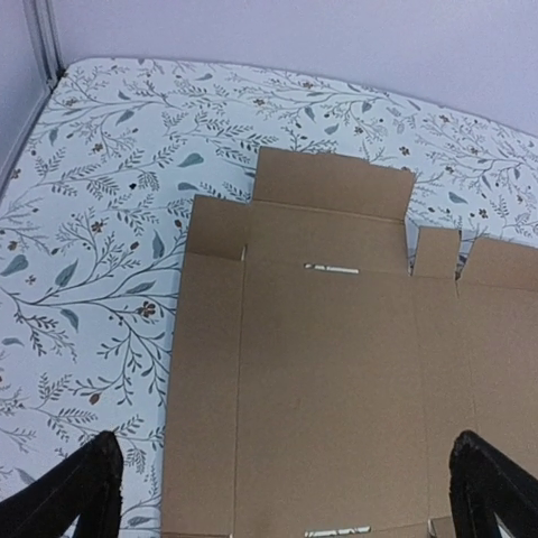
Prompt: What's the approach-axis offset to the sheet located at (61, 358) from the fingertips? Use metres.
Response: 0.17

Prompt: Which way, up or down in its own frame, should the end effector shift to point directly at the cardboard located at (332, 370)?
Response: down

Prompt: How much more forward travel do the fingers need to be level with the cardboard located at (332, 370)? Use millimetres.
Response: 206

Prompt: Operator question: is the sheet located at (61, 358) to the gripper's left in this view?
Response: Yes.

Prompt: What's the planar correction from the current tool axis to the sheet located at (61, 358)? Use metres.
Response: left by 0.20 and down by 0.11

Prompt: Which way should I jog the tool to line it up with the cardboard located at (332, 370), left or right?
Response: right

